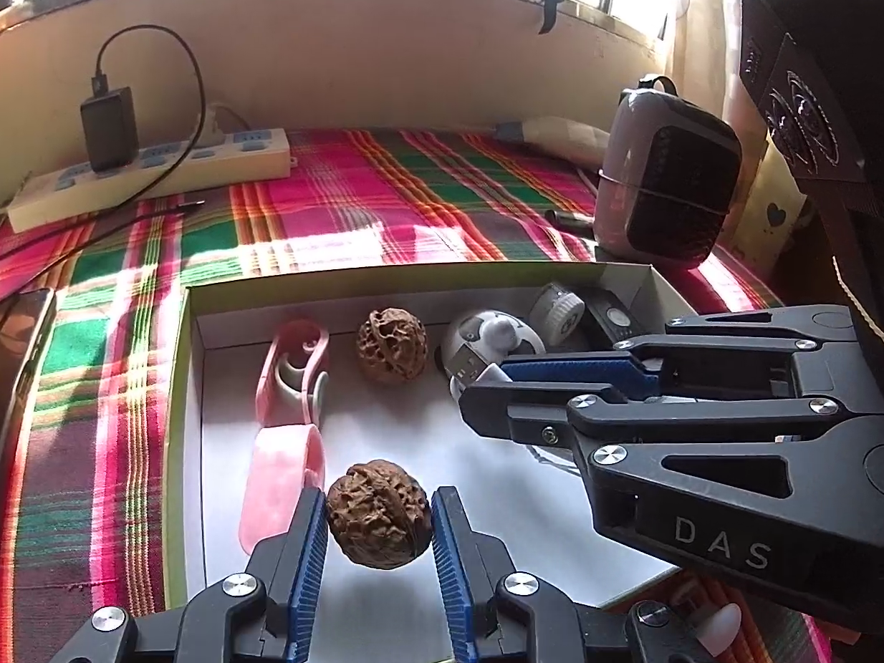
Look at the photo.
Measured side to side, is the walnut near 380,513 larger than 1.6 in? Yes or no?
No
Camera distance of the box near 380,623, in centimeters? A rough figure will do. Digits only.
12
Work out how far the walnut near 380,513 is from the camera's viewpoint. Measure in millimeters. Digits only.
105
